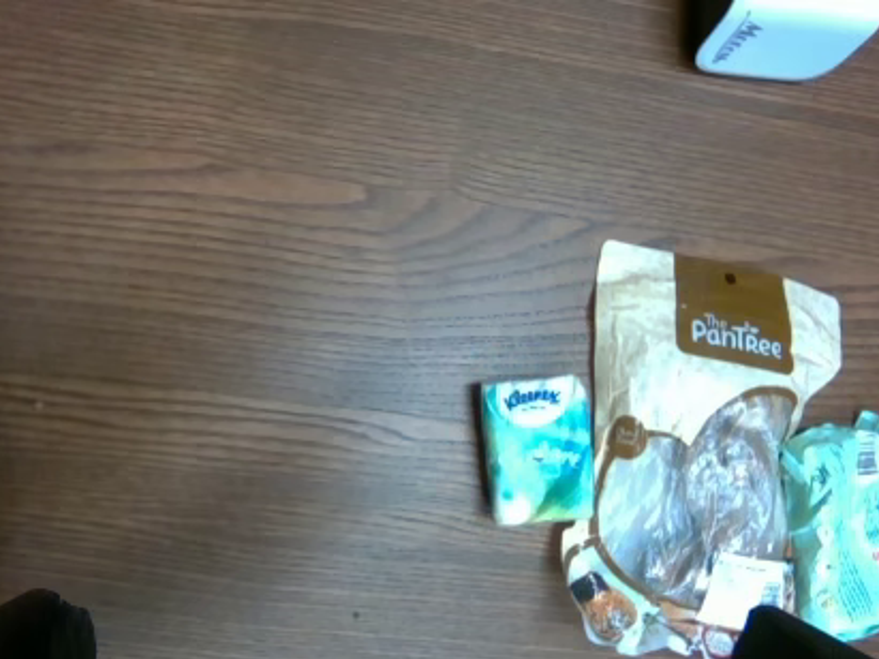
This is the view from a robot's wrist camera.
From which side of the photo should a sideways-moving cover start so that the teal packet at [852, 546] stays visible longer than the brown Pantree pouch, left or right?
Left.
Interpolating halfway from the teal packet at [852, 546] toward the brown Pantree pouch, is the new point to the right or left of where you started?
Left.
